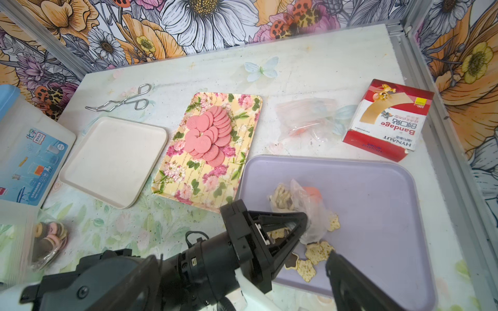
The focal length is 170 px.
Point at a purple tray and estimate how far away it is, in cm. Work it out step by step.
Location: (369, 191)
Endpoints: (333, 246), (386, 162)
Size in pixels = sqrt((386 - 333)**2 + (246 - 162)**2) = 99 px
Physical size ~ 18.1 cm
Distance from the camera = focal length * physical size / size in pixels = 170 * 18.1 / 99 = 31.1 cm
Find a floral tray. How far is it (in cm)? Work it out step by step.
Location: (203, 186)
Endpoints: (189, 204), (223, 93)
Size in pixels = sqrt((223 - 189)**2 + (204 - 93)**2) = 116 px
Physical size ~ 29.1 cm
Distance from the camera = focal length * physical size / size in pixels = 170 * 29.1 / 116 = 42.6 cm
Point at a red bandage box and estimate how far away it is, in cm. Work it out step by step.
Location: (384, 130)
Endpoints: (375, 153), (401, 85)
Size in pixels = sqrt((401 - 375)**2 + (153 - 85)**2) = 73 px
Physical size ~ 14.0 cm
Distance from the camera = focal length * physical size / size in pixels = 170 * 14.0 / 73 = 32.6 cm
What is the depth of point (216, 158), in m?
0.414
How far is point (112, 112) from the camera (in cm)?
58.1
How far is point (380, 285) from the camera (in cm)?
26.6
